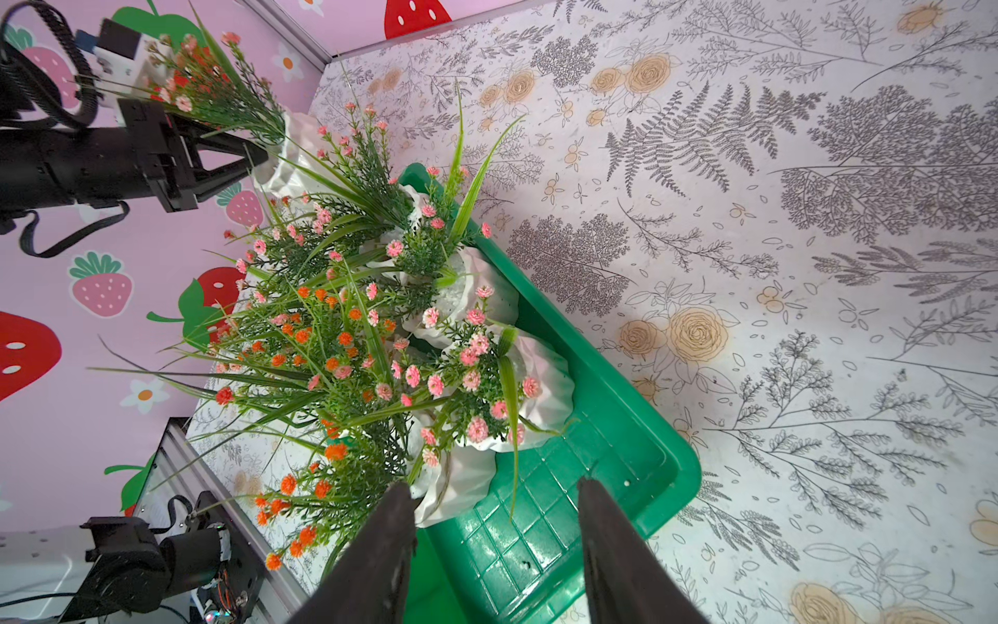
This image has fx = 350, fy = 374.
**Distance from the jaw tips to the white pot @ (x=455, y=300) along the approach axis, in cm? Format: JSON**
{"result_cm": 18.7}

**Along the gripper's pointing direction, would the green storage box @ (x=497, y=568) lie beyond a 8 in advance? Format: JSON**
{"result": false}

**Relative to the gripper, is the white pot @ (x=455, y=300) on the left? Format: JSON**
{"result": true}

